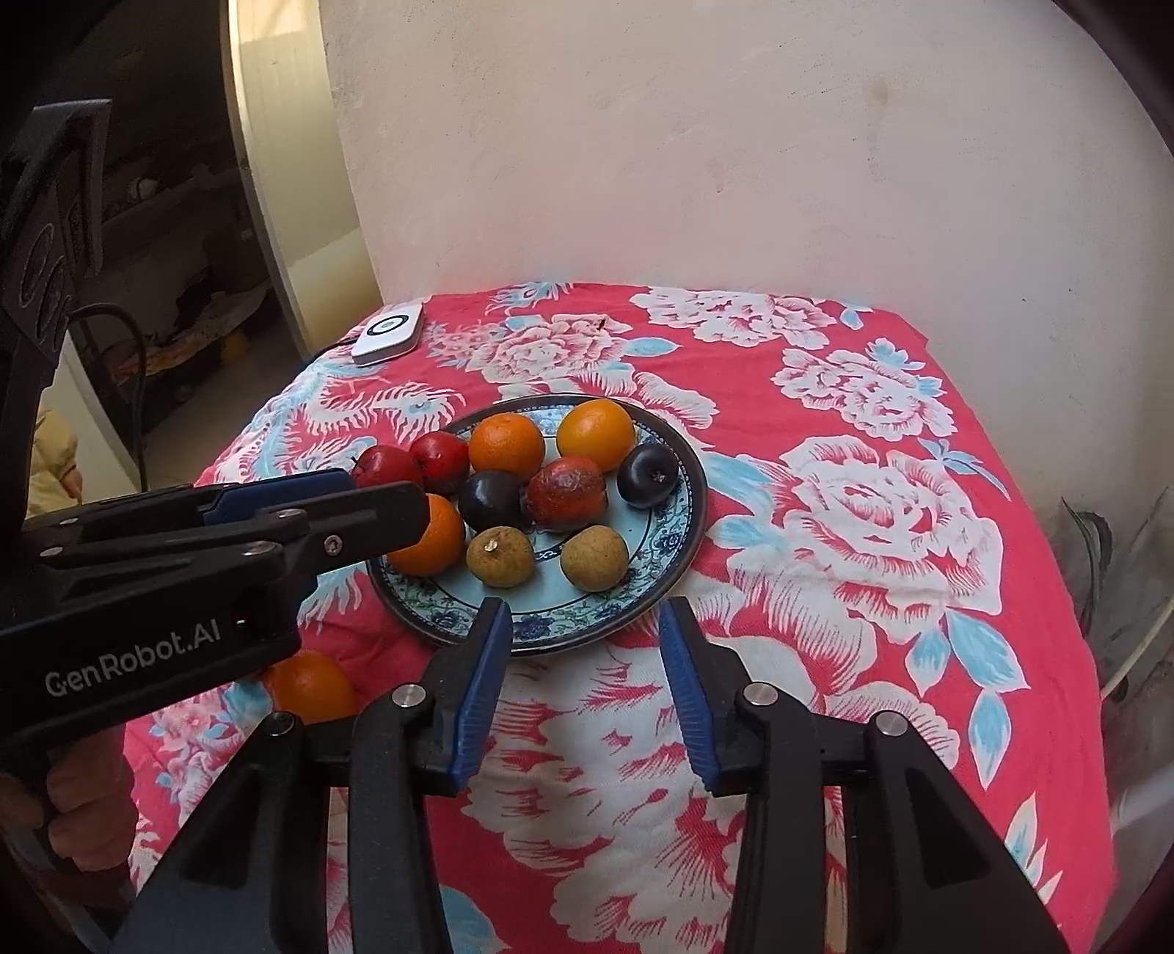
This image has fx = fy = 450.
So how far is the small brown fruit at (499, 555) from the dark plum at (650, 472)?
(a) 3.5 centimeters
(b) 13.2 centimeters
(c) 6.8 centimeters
c
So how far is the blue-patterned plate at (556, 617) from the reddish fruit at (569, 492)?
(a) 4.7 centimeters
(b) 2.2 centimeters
a
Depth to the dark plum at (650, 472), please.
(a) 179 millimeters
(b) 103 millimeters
a
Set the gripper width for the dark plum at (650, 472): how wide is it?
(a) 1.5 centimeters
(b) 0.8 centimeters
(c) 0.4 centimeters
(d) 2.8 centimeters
d
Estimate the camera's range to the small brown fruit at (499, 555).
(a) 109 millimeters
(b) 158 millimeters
b
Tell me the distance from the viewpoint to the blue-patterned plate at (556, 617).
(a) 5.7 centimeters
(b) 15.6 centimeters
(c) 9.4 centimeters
b
